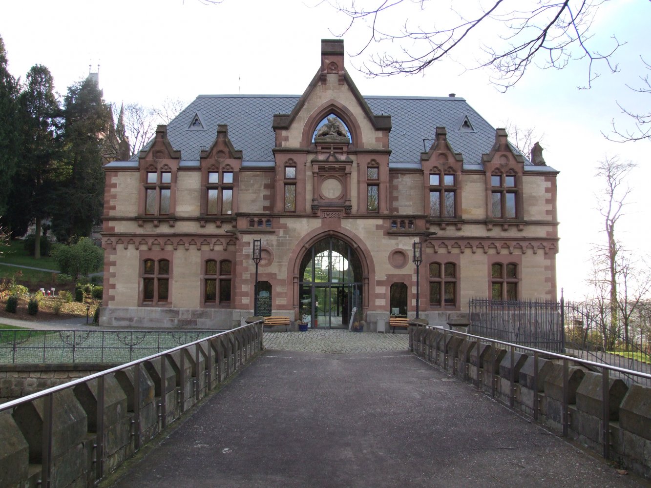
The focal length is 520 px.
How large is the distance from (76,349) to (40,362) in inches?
43.4

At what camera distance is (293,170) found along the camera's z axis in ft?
84.2

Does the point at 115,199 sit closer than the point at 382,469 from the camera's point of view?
No

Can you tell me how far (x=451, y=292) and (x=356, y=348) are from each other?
10.8 metres

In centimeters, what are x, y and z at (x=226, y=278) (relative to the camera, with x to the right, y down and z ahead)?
(-514, 179, 2688)

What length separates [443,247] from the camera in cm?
2697

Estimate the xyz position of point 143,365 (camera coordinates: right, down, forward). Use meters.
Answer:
(-2.39, 1.60, 6.76)

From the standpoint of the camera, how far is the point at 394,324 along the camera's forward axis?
24281 mm

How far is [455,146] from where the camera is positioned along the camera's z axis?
29250mm

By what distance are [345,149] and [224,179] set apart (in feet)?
21.9

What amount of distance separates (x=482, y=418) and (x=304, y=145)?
64.3ft

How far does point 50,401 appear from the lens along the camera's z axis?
4.22m

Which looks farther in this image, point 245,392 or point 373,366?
point 373,366

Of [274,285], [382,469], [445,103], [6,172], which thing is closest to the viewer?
[382,469]

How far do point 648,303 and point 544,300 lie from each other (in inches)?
209

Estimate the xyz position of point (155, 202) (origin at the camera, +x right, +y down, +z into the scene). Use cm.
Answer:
(-901, -218, 2730)

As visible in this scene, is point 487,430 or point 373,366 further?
point 373,366

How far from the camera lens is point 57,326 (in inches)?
991

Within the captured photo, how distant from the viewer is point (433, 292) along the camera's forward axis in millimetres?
27000

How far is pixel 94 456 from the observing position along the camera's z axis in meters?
4.89

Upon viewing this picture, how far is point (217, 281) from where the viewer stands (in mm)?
26844

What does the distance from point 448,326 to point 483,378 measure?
51.6ft

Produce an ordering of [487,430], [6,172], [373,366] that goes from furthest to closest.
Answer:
[6,172], [373,366], [487,430]
